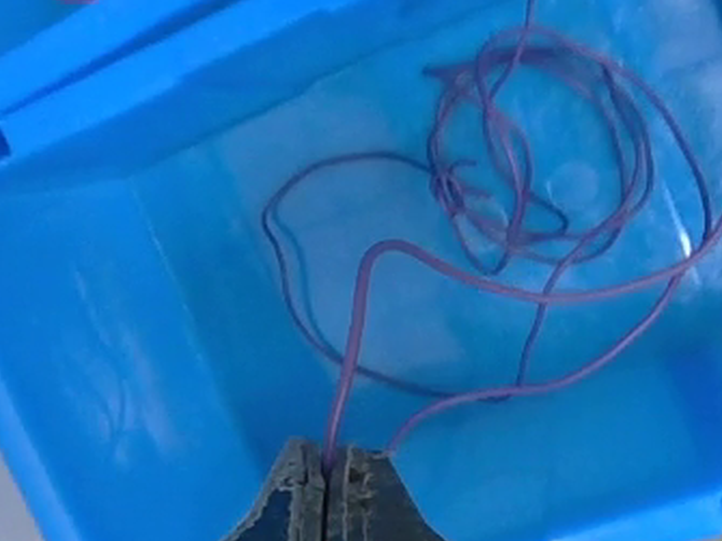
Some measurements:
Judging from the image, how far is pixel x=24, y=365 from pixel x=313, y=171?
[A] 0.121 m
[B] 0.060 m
A
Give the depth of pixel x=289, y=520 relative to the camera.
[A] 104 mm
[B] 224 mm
A
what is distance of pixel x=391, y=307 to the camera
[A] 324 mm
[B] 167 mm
A
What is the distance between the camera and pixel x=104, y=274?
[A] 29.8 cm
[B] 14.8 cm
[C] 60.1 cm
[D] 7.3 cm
A
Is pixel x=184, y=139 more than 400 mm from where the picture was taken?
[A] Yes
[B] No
B
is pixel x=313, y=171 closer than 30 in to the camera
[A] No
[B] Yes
B
